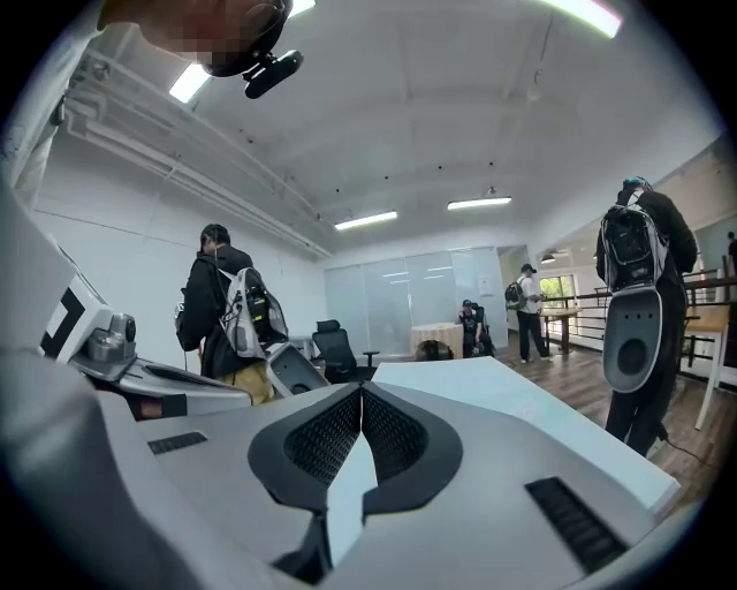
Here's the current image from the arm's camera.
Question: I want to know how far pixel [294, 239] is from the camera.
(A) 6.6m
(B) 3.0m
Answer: B

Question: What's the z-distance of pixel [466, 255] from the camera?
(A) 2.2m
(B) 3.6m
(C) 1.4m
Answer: B

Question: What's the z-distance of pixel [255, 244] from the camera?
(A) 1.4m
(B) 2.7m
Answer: B

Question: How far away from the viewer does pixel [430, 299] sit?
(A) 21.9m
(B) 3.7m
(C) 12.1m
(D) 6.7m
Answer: B

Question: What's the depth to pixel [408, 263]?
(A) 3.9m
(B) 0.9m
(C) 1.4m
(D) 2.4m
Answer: A

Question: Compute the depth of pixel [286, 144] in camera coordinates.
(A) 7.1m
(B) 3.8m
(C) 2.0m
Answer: C

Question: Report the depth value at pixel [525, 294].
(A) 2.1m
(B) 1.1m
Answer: A

